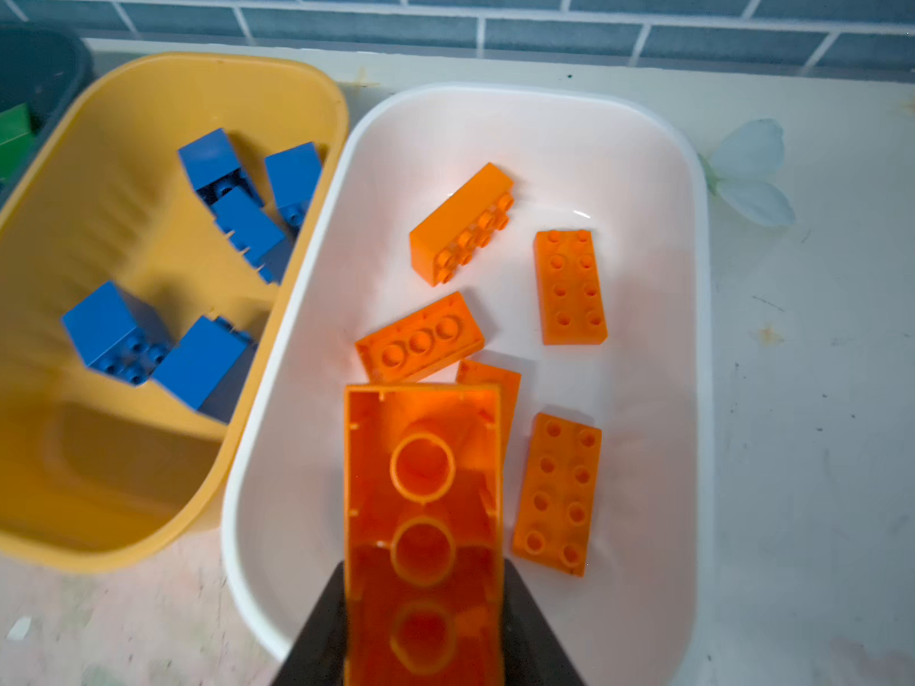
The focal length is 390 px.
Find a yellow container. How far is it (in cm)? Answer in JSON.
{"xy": [64, 467], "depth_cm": 21.4}
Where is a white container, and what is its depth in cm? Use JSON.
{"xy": [606, 172], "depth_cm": 21.0}
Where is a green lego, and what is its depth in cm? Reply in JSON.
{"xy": [4, 136], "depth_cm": 26.3}
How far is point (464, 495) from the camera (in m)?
0.080
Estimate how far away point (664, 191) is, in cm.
18.5
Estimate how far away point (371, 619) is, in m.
0.076
